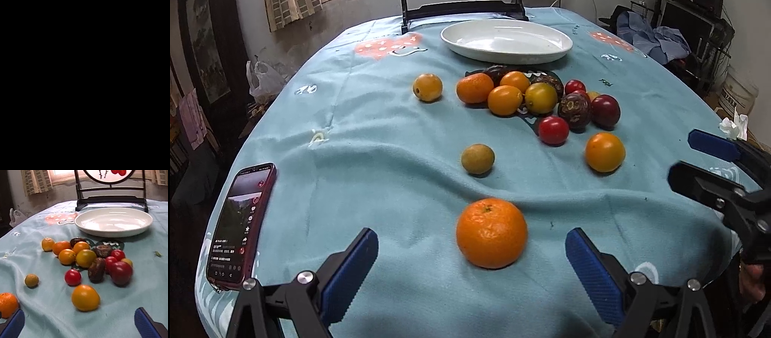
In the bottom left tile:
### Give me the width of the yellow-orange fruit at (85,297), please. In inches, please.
Maybe 1.6 in.

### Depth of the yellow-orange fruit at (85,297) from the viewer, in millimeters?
Approximately 185 mm.

